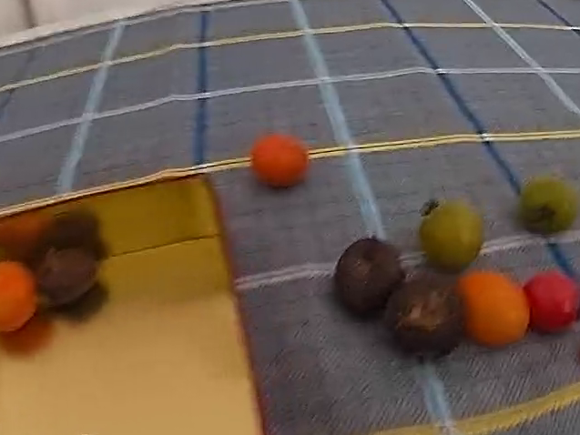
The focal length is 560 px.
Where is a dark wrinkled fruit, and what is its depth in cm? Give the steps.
Location: (368, 270)
Edge pixels: (344, 307), (388, 243)
Span in pixels = √((388 - 344)² + (307 - 243)²) = 78 px
Physical span ≈ 4.0 cm
Depth = focal length · physical span / span in pixels = 560 · 4.0 / 78 = 28.7 cm
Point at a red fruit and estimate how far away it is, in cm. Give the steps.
Location: (554, 299)
Edge pixels: (549, 271), (560, 330)
Span in pixels = √((560 - 549)² + (330 - 271)²) = 60 px
Physical span ≈ 3.1 cm
Depth = focal length · physical span / span in pixels = 560 · 3.1 / 60 = 28.9 cm
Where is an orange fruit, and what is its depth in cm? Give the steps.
Location: (493, 299)
Edge pixels: (487, 270), (502, 345)
Span in pixels = √((502 - 487)² + (345 - 270)²) = 76 px
Physical span ≈ 3.8 cm
Depth = focal length · physical span / span in pixels = 560 · 3.8 / 76 = 28.0 cm
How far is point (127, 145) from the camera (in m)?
0.397
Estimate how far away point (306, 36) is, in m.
0.523
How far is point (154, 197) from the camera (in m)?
0.295
